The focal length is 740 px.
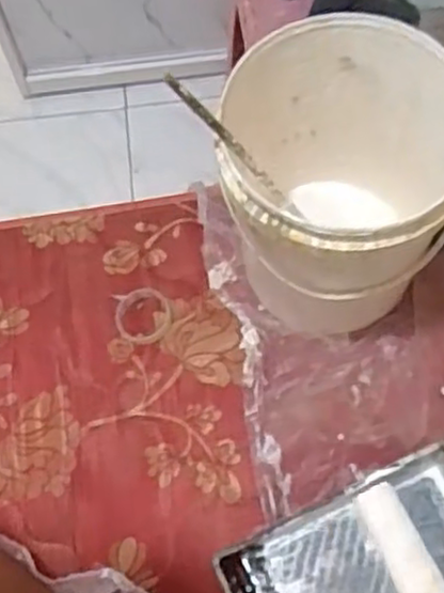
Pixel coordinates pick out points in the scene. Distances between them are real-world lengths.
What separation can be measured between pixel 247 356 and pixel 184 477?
193 millimetres

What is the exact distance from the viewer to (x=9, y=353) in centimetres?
112.9

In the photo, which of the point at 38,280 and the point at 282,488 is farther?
the point at 38,280

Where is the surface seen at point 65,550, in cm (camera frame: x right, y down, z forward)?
(-22.0, 35.9, 103.8)

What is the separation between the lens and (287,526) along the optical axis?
0.964 m

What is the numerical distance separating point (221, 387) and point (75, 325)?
0.807ft

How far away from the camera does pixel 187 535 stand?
3.360ft

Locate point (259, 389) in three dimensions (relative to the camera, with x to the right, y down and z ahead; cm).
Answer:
(5.5, 13.5, 106.8)

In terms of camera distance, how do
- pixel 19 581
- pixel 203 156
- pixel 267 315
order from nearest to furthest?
1. pixel 19 581
2. pixel 267 315
3. pixel 203 156

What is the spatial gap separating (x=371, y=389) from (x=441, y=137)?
0.371 metres

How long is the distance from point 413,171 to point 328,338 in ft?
0.925

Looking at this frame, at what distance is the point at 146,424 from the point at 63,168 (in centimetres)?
89.5

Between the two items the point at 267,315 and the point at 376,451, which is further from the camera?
the point at 267,315

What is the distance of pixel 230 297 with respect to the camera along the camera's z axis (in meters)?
1.141

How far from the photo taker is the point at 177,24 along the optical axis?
1.705 metres

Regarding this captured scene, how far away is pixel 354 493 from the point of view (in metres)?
0.941

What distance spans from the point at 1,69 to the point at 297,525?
1.352 m

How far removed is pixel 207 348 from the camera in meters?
1.108

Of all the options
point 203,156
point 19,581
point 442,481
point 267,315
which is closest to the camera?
point 19,581

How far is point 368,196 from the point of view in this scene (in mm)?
1172

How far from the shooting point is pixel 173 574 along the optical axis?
1.025 m

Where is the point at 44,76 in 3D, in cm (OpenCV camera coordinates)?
(-42.4, -52.4, 178.0)

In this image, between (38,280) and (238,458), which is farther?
(38,280)
